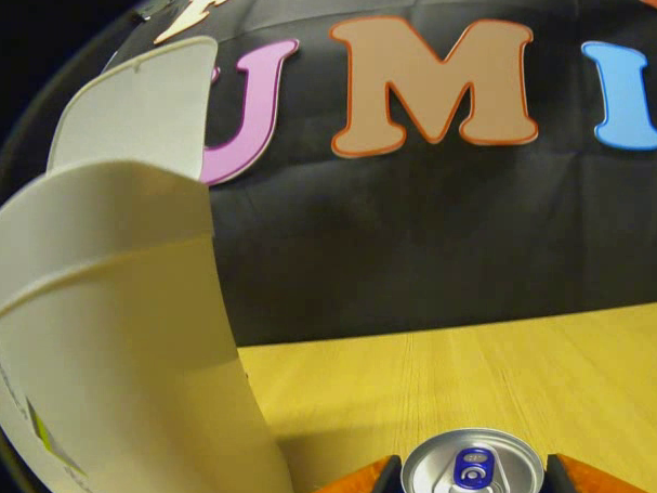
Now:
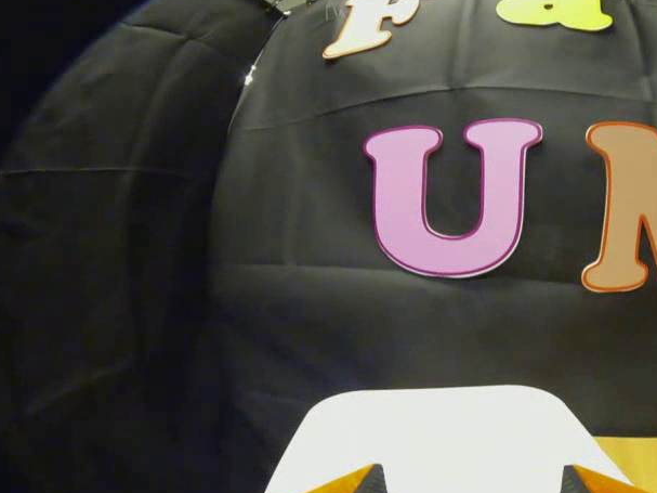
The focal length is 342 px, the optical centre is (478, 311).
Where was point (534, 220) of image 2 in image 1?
[294, 114]
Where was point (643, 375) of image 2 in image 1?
[432, 250]
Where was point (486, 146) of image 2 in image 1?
[250, 67]
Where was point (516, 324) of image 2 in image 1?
[285, 217]
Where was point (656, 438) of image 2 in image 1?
[479, 326]
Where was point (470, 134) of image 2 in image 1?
[240, 63]
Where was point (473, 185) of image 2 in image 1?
[238, 99]
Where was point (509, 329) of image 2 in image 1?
[279, 224]
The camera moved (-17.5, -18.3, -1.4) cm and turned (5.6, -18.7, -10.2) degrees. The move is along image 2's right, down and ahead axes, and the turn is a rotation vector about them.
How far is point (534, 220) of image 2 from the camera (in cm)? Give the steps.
Same point in image 1: (294, 114)
Lens distortion: too large to triangulate
Estimated depth ≈ 50.9 cm
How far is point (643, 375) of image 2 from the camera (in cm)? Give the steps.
Same point in image 1: (432, 250)
Lens distortion: too large to triangulate
Estimated depth ≈ 55.3 cm
